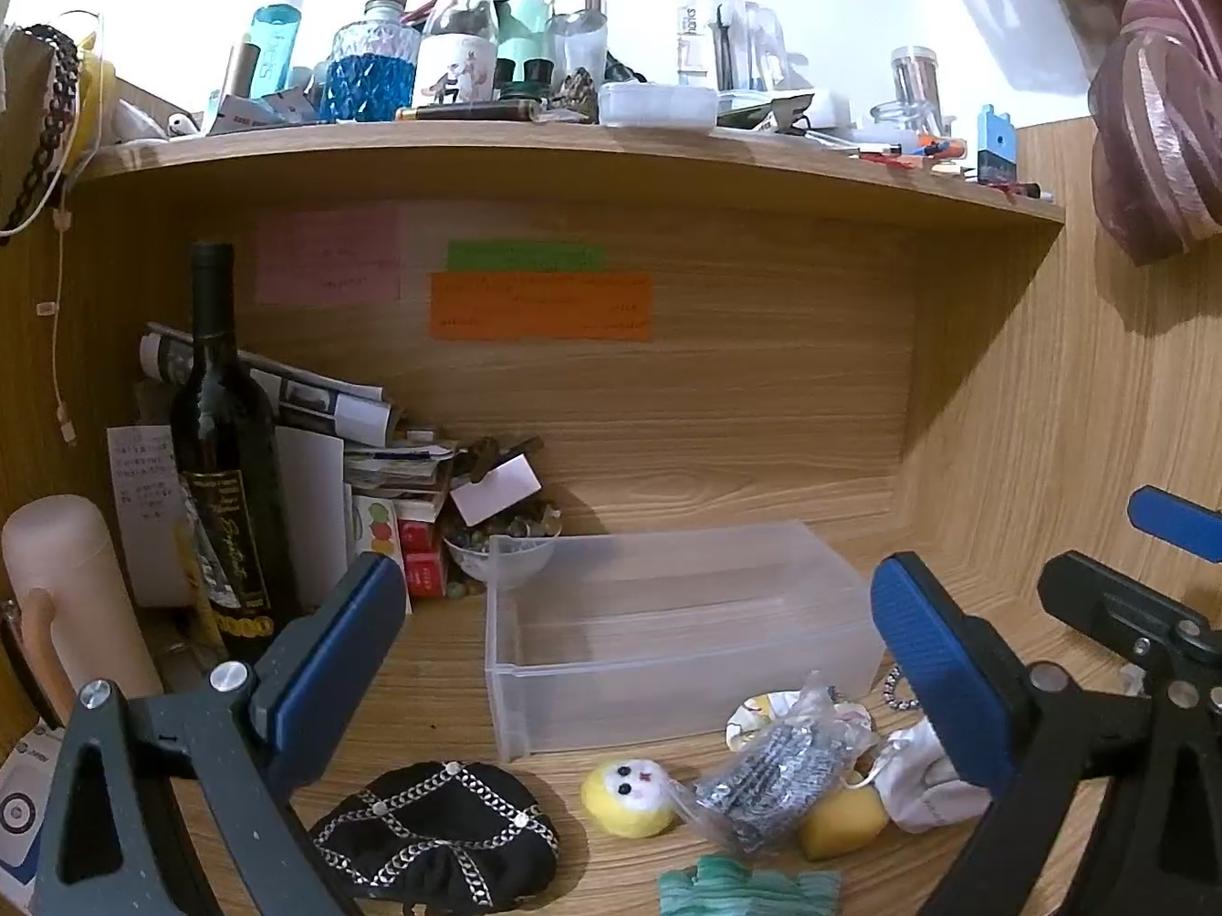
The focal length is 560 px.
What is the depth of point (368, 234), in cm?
44.8
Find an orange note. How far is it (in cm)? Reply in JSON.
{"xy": [468, 304], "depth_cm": 48.6}
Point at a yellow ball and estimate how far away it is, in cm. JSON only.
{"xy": [626, 795], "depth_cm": 22.0}
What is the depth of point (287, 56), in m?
0.303
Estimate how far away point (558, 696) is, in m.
0.267
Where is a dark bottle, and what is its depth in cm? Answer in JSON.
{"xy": [225, 452], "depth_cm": 25.6}
